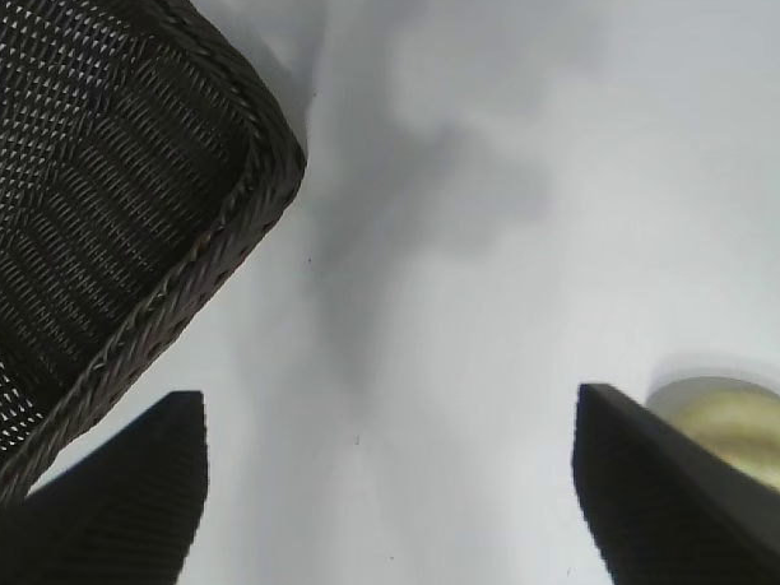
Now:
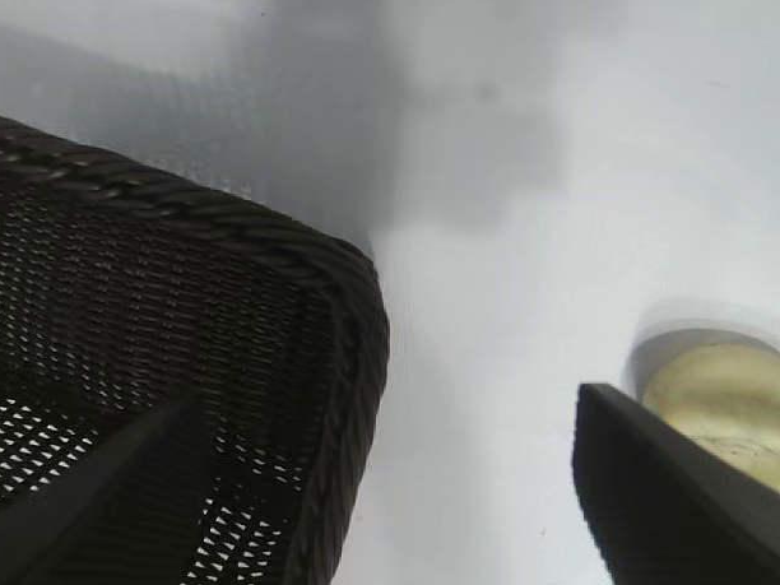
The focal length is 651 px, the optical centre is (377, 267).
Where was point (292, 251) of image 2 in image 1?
moved
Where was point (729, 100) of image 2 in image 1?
[728, 178]
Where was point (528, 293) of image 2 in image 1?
[555, 344]
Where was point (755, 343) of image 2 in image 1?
[759, 391]
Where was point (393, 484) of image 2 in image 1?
[431, 521]
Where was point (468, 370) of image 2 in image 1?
[501, 414]
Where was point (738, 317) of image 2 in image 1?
[743, 368]
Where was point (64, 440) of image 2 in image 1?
hidden
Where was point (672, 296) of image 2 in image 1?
[684, 348]
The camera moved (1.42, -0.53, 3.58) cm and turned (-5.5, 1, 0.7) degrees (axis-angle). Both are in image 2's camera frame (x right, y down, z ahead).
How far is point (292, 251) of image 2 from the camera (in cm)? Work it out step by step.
Same point in image 1: it moved, so can't triangulate
Depth: about 17.0 cm
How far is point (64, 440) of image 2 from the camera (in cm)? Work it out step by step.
Same point in image 1: hidden, so can't triangulate
Depth: about 28.2 cm
